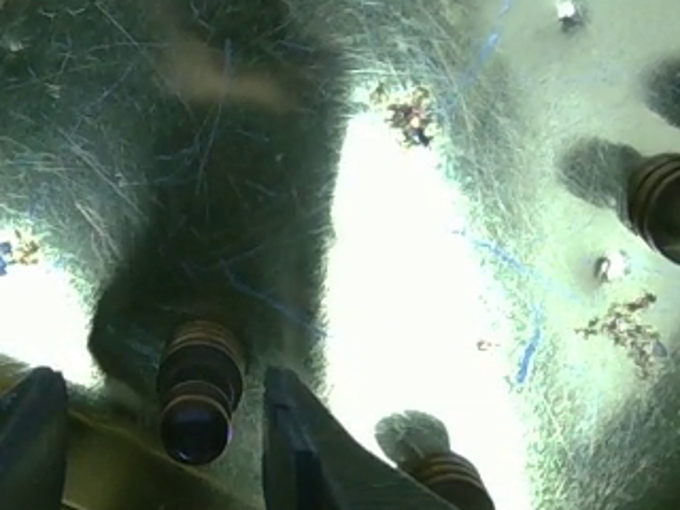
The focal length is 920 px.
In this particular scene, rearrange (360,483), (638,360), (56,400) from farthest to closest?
(638,360) > (56,400) > (360,483)

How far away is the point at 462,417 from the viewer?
0.579 feet

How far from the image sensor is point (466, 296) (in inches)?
6.69

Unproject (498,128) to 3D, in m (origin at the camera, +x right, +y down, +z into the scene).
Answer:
(0.026, -0.022, 0.163)

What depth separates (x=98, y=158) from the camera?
156 mm

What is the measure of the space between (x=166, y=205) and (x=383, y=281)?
0.041 m

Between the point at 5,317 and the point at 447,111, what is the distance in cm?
8.7

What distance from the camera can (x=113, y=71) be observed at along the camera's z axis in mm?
152

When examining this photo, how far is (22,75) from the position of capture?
150mm

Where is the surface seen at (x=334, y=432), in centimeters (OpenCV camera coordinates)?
(-0.1, 2.2, 11.4)

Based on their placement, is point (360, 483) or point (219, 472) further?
point (219, 472)

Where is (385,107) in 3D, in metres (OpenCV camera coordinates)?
(0.007, -0.025, 0.160)

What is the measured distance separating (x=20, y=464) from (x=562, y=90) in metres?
0.109

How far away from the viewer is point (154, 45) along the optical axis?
0.152 metres

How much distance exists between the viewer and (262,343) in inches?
6.61

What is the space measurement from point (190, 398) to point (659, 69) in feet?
0.315

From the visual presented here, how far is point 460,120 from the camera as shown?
0.162 m

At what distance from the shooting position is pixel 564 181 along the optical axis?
167 millimetres

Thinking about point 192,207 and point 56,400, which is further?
point 192,207

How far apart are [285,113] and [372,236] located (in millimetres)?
27

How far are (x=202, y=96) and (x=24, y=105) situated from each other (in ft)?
0.101

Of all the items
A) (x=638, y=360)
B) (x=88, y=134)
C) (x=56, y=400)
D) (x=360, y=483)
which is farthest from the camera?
(x=638, y=360)

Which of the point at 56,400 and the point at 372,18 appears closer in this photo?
the point at 56,400
